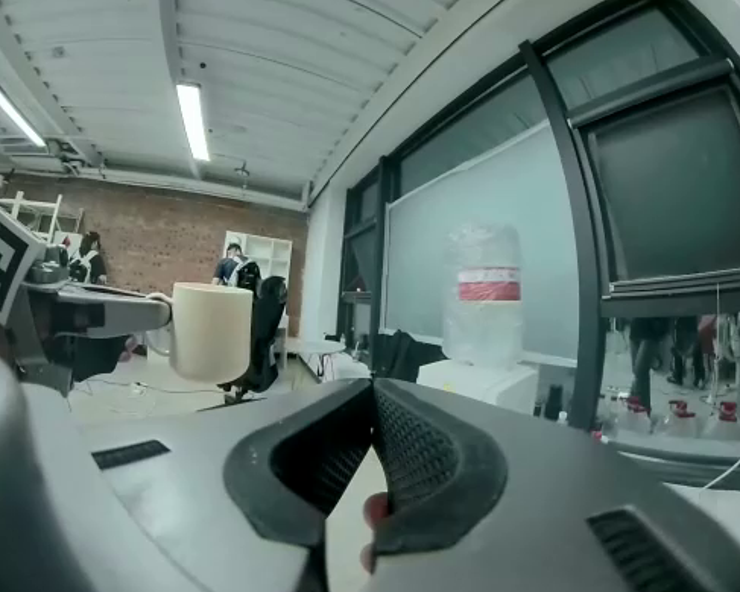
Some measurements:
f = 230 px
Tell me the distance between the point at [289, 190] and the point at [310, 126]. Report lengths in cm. Close to 164.6 cm.
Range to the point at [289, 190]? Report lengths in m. 3.542 m or so.
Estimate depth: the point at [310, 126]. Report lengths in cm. About 206.7 cm.
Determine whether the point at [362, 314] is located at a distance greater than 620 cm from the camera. no
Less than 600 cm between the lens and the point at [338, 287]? yes
